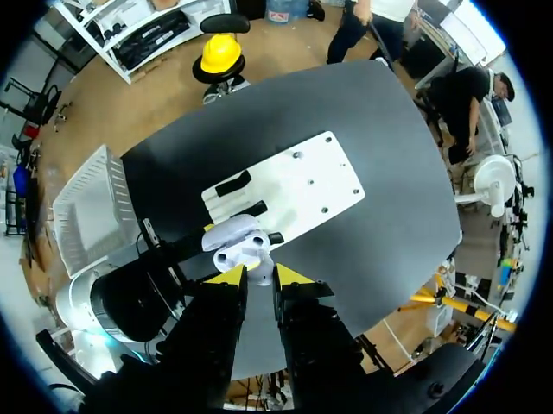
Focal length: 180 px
Input: how far apart the earbud at [260, 274] and the surface at [182, 68]
Output: 1774 millimeters.
Input: Would you say the surface at [182, 68] is behind the earbud at [260, 274], depth-wise, from the camera's view?
Output: Yes.
Input: the depth at the surface at [226, 177]?
Output: 353 millimeters.
Input: Out of the surface at [162, 62] and the surface at [195, 224], which one is the farther away?
Output: The surface at [162, 62].
Input: depth of the surface at [366, 109]
Output: 371 millimeters.
Input: Which one's nearer, the surface at [313, 181] or the surface at [244, 81]?
Output: The surface at [313, 181].
Input: I want to know how far the surface at [162, 62] is from the surface at [244, 81].
Output: 977 millimeters.
